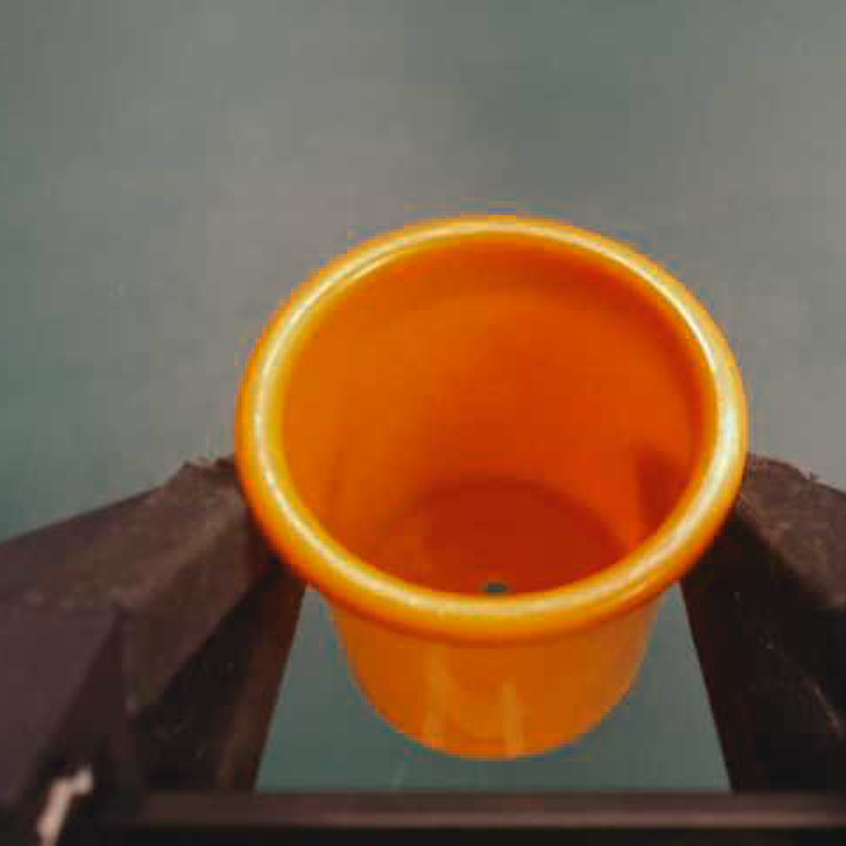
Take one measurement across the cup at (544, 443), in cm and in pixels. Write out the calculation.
Real size ≈ 5.4 cm
Edges: (315, 587), (721, 334)
Size in the image = sqrt((721 - 315)^2 + (587 - 334)^2) = 478 px
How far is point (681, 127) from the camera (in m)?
0.36
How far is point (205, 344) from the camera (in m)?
0.31
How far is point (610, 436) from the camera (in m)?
0.15
